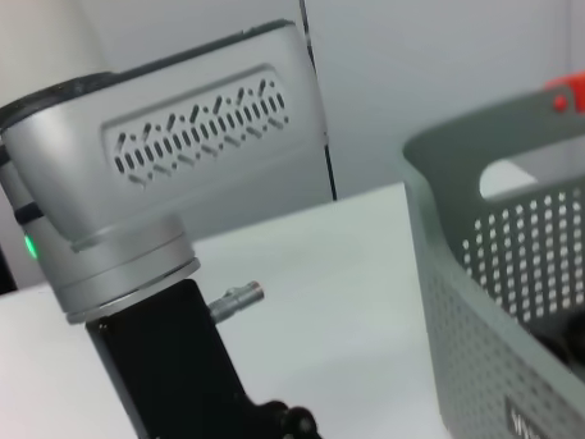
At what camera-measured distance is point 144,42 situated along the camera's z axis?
81.8 centimetres

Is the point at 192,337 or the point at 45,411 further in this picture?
the point at 45,411

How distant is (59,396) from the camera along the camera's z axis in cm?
60.9

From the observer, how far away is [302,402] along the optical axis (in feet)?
1.800

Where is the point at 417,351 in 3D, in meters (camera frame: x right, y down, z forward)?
(0.093, 0.098, 0.576)

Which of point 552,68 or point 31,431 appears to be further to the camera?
point 552,68

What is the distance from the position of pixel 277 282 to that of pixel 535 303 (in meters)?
0.248

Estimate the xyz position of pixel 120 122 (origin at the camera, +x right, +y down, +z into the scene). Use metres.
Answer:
(-0.060, -0.034, 0.274)

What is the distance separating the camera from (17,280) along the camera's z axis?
0.881m

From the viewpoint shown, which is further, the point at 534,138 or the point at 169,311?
the point at 534,138

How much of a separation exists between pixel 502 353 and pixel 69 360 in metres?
0.417

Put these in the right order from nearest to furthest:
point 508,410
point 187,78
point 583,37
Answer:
point 187,78 < point 508,410 < point 583,37

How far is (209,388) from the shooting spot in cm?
31.7

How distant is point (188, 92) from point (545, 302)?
341 mm

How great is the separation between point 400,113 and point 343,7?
5.63 inches

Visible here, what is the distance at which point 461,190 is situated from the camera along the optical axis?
47.5 centimetres

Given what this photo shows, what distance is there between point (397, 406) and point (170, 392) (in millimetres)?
254

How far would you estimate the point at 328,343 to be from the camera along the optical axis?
1.984 ft

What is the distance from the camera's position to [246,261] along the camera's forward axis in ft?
2.440

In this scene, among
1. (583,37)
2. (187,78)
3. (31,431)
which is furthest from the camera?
(583,37)

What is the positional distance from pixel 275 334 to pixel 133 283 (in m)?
0.336

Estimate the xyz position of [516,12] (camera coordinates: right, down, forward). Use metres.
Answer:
(0.246, -0.228, 0.863)

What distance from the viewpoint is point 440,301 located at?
417 mm
